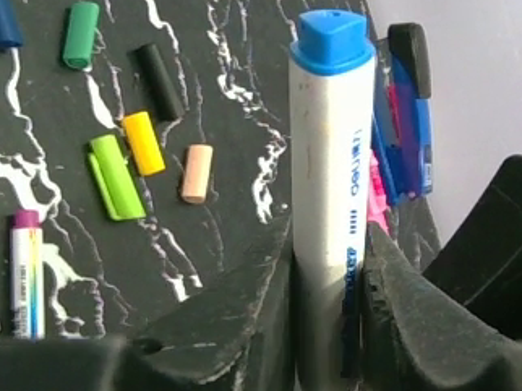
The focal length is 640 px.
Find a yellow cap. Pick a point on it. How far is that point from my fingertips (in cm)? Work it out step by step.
Where the fingertips would meet: pixel (327, 236), depth: about 14.9 cm
Yellow cap: pixel (140, 130), depth: about 31.1 cm
Ahead = object depth - fingertip depth = 31.1 - 14.9 = 16.2 cm
Right of the fingertips: about -9.3 cm
Down from the fingertips: about -3.1 cm
Straight-line distance = sqrt(ahead^2 + right^2 + down^2) = sqrt(16.2^2 + (-9.3)^2 + (-3.1)^2) = 18.9 cm
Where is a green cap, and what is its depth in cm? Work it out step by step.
Location: (81, 28)
Opposite edges: (75, 69), (86, 1)
Span in pixels = sqrt((86 - 75)^2 + (69 - 1)^2) = 69 px
Physical span: about 3.3 cm
Distance = focal length * physical span / span in pixels = 640 * 3.3 / 69 = 30.6 cm
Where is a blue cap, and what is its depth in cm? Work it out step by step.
Location: (334, 44)
Opposite edges: (294, 42), (370, 42)
Span in pixels = 370 - 294 = 76 px
Physical span: about 1.1 cm
Distance = focal length * physical span / span in pixels = 640 * 1.1 / 76 = 9.3 cm
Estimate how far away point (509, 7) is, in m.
0.59
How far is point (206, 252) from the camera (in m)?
0.34
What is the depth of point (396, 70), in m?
0.53
